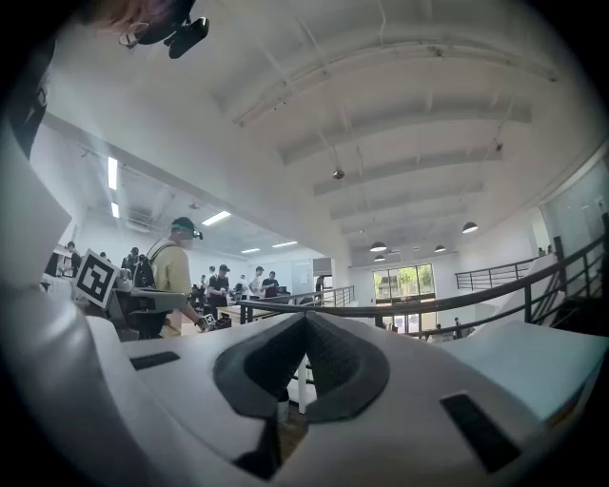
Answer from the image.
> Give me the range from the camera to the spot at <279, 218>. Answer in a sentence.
The camera depth at the spot at <279, 218> is 2.51 meters.
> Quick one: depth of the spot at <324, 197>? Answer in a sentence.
The picture puts the spot at <324, 197> at a depth of 4.07 meters.
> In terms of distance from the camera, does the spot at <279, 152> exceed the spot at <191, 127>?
yes
